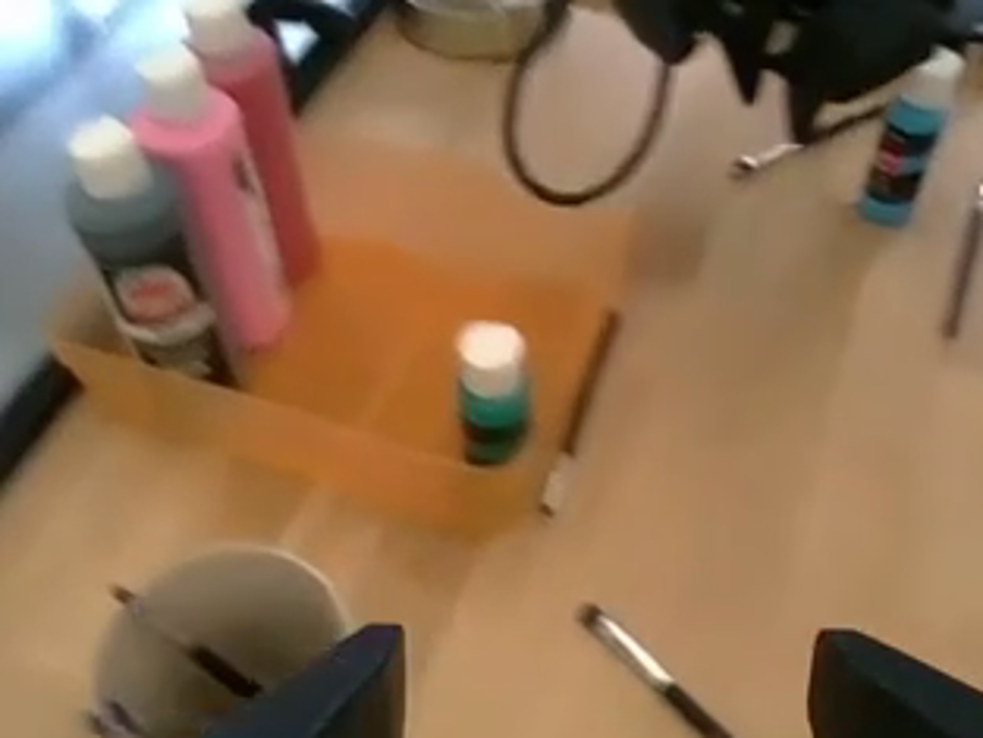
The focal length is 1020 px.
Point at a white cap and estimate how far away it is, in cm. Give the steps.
Location: (108, 164)
Edges: (95, 122), (120, 196)
Span in the image = sqrt((120 - 95)**2 + (196 - 122)**2) = 78 px
Real span ~ 3.1 cm
Distance = focal length * real span / span in the image = 1020 * 3.1 / 78 = 40.5 cm
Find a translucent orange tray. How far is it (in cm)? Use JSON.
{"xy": [450, 249], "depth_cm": 58.9}
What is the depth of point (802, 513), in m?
0.498
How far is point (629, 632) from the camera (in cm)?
46.5
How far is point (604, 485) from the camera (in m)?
0.510
